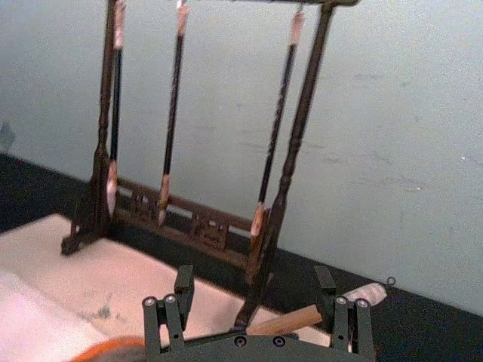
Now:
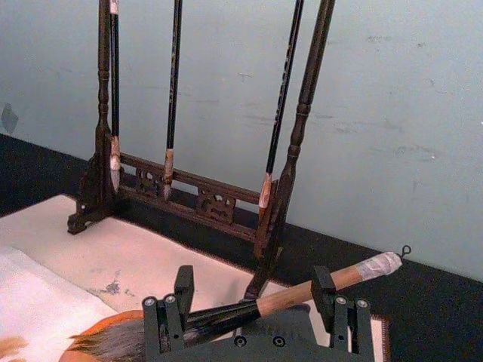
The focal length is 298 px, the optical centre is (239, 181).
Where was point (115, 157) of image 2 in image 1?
[112, 181]
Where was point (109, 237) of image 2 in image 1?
[101, 260]
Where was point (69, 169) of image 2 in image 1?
[63, 189]
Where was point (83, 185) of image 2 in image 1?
[79, 207]
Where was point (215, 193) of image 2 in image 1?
[209, 219]
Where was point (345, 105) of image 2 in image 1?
[335, 137]
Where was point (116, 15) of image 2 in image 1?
[121, 46]
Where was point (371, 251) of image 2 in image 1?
[358, 279]
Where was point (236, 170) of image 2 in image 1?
[230, 195]
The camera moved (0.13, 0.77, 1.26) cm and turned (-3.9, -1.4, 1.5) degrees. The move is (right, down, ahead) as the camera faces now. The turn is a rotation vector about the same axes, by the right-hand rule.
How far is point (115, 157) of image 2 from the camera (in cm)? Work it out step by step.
In image 1: (112, 181)
Lens distortion: small
Without the rotation = (112, 181) rotated by (3.9, 1.4, -1.5) degrees = (120, 164)
Shift in y = 164 − 157 = 7 px, too small to triangulate
Estimated depth ≈ 37.2 cm
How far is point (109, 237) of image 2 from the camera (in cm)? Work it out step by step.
In image 1: (101, 260)
Lens distortion: small
Without the rotation = (101, 260) rotated by (3.9, 1.4, -1.5) degrees = (114, 241)
Shift in x = 114 − 109 = 5 px, too small to triangulate
Estimated depth ≈ 39.0 cm
